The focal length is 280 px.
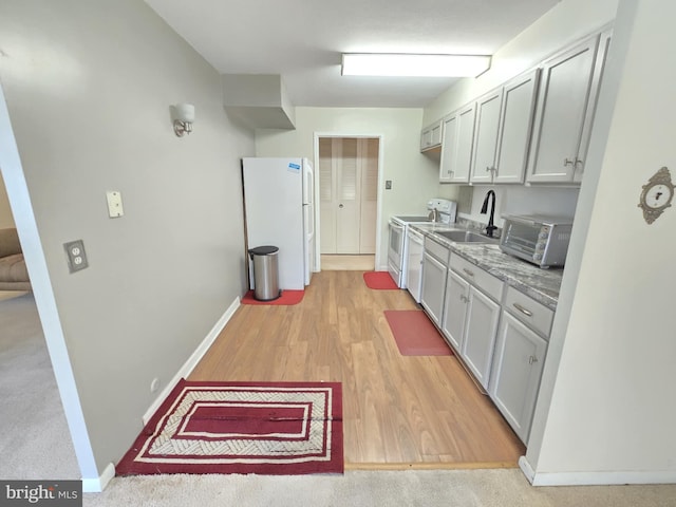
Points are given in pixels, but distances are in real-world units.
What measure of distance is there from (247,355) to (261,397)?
55 cm

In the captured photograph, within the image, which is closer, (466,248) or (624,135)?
(624,135)

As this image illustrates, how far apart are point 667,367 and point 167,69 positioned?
10.2ft

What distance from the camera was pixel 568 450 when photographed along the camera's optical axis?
4.34ft

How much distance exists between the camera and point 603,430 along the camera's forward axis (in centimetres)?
130

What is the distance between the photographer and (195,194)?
2248 mm

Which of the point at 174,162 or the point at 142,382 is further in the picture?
the point at 174,162

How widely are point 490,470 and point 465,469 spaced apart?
12 cm

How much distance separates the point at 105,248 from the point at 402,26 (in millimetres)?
2243

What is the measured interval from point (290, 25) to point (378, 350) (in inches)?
99.0

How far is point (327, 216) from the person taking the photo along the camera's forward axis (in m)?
5.39

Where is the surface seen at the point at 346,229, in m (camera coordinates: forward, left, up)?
(5.46, -0.17, 0.46)

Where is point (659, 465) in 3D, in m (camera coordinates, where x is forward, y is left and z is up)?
(1.36, -1.53, -1.01)

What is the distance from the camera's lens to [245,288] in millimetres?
3604

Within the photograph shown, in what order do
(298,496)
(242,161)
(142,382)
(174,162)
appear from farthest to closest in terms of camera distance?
(242,161)
(174,162)
(142,382)
(298,496)

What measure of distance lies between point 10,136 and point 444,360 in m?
2.66

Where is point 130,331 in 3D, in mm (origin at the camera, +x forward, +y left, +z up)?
(1485, 1082, -405)

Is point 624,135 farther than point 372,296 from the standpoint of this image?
No

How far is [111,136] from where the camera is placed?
4.46 ft

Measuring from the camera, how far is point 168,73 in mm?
1867

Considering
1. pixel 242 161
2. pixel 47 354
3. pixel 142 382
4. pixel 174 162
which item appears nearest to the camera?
pixel 142 382

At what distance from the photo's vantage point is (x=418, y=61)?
7.95 ft

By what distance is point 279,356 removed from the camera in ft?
7.69
